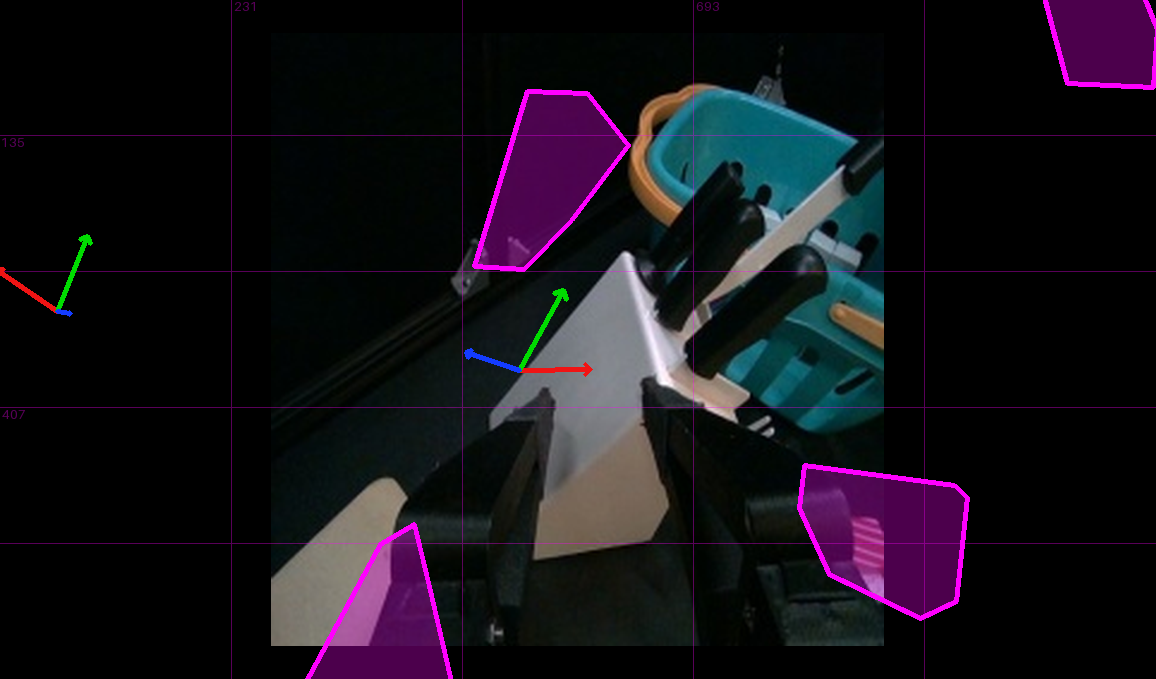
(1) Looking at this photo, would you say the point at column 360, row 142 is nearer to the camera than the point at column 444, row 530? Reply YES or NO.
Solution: NO
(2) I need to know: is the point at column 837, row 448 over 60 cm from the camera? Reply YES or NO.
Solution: NO
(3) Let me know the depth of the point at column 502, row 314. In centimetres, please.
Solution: 30.4 cm
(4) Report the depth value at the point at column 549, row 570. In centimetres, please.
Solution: 21.0 cm
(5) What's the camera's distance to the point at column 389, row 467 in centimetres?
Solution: 23.2 cm
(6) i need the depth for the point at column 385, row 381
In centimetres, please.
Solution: 26.1 cm
